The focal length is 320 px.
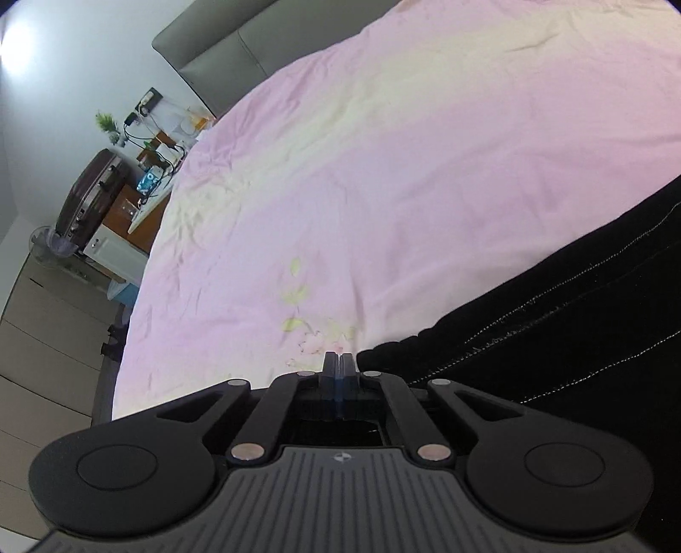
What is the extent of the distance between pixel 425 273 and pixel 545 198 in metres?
0.12

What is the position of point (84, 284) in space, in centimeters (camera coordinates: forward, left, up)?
(210.4, 223.1, 0.4)

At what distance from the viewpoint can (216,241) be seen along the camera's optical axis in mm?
472

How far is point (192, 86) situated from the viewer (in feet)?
3.42

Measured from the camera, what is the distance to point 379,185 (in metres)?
0.33

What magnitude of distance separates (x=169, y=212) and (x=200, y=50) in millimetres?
828

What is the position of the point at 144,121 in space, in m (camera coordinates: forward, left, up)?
(1.256, 1.020, 0.853)

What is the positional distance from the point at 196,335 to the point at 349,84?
50.3cm

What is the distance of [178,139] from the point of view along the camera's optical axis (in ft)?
4.35

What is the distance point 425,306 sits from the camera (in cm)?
23.6

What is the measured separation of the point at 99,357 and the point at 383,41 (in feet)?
9.75

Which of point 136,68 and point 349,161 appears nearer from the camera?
point 349,161

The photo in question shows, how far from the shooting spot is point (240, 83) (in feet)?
3.30

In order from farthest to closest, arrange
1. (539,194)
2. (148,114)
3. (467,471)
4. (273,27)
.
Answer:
(148,114) > (273,27) > (539,194) > (467,471)

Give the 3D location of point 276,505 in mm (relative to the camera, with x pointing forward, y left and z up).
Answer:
(46, 11, -39)

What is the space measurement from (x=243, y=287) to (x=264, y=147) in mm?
327

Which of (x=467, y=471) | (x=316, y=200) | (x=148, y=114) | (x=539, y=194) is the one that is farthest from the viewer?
(x=148, y=114)

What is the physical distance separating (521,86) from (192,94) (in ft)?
4.67

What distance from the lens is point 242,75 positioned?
981 mm

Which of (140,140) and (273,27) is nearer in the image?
(273,27)

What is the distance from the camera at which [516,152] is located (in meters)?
0.25

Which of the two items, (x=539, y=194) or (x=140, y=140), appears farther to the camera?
(x=140, y=140)

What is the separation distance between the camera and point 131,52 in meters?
0.93
